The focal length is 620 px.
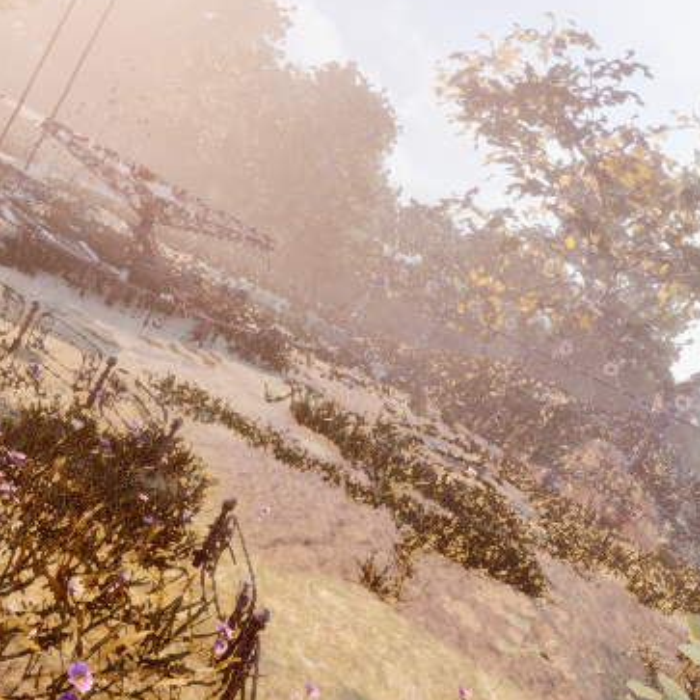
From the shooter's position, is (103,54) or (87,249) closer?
(87,249)

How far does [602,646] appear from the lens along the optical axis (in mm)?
13400

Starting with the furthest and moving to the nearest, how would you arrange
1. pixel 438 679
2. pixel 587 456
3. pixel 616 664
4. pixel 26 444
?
pixel 587 456, pixel 616 664, pixel 438 679, pixel 26 444

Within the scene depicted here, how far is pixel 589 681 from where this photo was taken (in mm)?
11187

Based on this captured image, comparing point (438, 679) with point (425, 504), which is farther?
point (425, 504)

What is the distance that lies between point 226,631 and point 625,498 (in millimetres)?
35414

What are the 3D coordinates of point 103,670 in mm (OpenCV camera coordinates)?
(-1670, 2117, 4255)

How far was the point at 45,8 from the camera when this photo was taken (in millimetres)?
71697

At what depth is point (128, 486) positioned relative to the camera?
7.84 meters

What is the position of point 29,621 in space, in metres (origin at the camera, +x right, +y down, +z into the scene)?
(-2.31, 1.93, 4.49)

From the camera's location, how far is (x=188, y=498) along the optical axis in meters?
8.86

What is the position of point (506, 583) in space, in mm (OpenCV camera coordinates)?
(3083, 4629, 13320)

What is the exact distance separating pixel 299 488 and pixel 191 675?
6691 millimetres

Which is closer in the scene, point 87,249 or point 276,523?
point 276,523

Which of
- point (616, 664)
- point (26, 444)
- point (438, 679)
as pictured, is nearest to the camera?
point (26, 444)

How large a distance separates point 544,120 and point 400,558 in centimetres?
3698

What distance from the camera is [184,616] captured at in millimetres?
6166

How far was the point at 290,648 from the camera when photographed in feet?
22.7

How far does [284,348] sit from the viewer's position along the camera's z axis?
27.5 m

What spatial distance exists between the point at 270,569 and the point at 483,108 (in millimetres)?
38775

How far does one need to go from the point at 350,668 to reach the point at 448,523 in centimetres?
725

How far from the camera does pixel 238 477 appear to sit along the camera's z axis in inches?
433

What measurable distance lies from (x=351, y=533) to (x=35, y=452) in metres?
5.73
